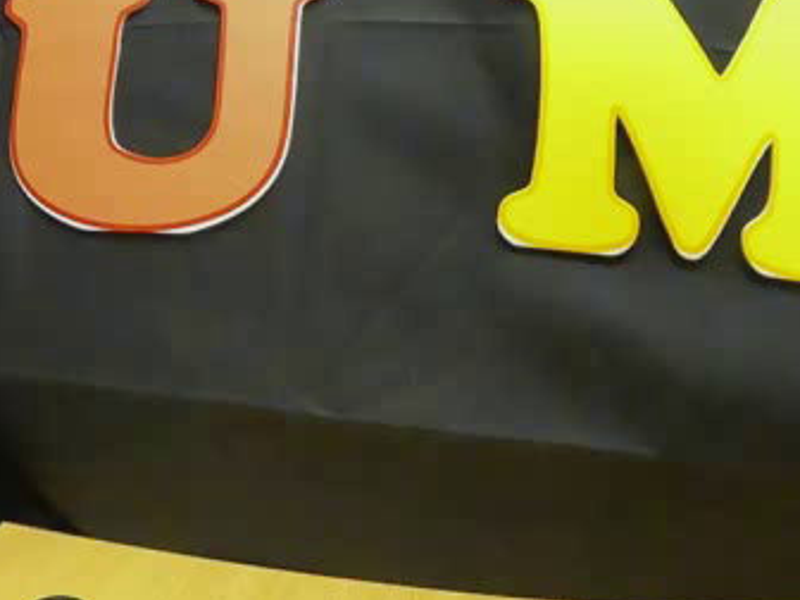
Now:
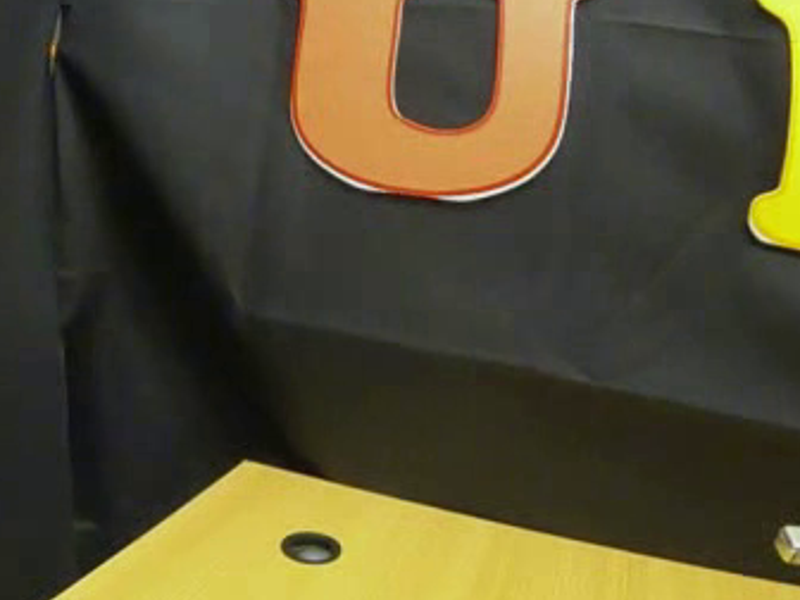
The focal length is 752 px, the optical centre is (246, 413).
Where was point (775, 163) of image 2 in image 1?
[525, 157]
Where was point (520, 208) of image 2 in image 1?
[247, 234]
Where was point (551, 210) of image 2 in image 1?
[281, 233]
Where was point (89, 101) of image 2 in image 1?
out of view
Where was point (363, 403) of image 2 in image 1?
[105, 453]
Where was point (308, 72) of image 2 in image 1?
[26, 108]
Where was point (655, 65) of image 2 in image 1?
[392, 64]
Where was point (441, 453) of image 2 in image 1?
[192, 499]
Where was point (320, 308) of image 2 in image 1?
[51, 356]
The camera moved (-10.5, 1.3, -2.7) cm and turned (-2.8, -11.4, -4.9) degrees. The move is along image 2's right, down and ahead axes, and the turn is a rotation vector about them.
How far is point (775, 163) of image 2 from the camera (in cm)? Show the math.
Match in image 1: (525, 157)
Lens distortion: too large to triangulate
Estimated depth ≈ 48.3 cm
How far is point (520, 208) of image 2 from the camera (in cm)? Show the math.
Match in image 1: (247, 234)
Lens distortion: too large to triangulate
Estimated depth ≈ 59.9 cm
